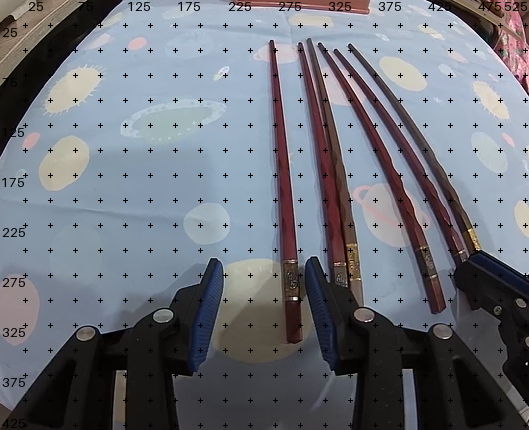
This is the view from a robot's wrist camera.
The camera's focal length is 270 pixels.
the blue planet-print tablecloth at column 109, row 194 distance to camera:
14.2 cm
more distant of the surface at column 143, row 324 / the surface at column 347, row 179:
The surface at column 347, row 179
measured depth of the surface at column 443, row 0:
44.9 cm
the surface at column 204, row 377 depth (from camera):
10.7 cm
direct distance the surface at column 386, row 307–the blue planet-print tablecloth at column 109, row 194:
16.8 cm
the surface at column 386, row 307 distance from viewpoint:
12.5 cm
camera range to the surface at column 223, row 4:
25.3 cm
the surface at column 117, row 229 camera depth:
13.4 cm
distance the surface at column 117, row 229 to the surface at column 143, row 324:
7.9 cm
